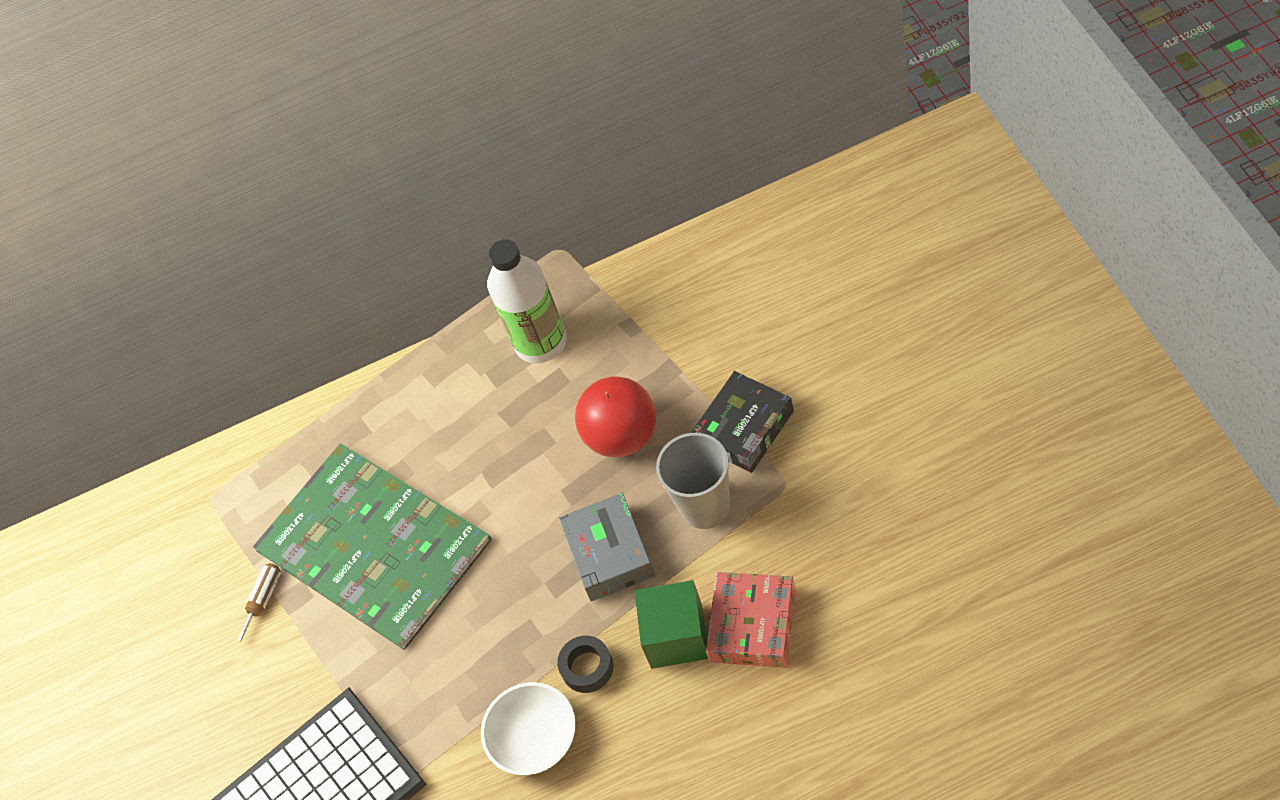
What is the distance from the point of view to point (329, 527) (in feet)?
6.019

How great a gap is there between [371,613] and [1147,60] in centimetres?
159.7

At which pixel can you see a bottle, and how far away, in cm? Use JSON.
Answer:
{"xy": [525, 304], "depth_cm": 181.3}

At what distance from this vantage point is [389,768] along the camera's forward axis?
1.680 m

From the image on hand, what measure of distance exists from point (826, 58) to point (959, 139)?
0.305 m

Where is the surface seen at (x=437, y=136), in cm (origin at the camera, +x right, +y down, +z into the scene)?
(-23.3, -30.4, 204.3)

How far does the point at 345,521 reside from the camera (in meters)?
1.835

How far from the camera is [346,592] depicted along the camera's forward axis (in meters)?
1.792

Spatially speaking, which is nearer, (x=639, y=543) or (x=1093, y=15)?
(x=1093, y=15)

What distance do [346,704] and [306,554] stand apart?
0.590 feet

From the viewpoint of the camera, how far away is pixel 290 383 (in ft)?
7.507

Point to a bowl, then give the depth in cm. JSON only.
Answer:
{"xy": [528, 728], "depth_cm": 169.1}

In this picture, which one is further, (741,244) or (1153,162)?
(741,244)

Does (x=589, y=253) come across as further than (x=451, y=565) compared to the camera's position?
Yes

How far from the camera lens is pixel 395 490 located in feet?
6.048

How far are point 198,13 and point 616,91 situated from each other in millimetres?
528

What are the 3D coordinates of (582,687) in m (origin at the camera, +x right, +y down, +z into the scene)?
(-0.055, 0.274, 1.690)

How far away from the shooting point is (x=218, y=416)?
228.3 centimetres

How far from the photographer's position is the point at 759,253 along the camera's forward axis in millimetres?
1930
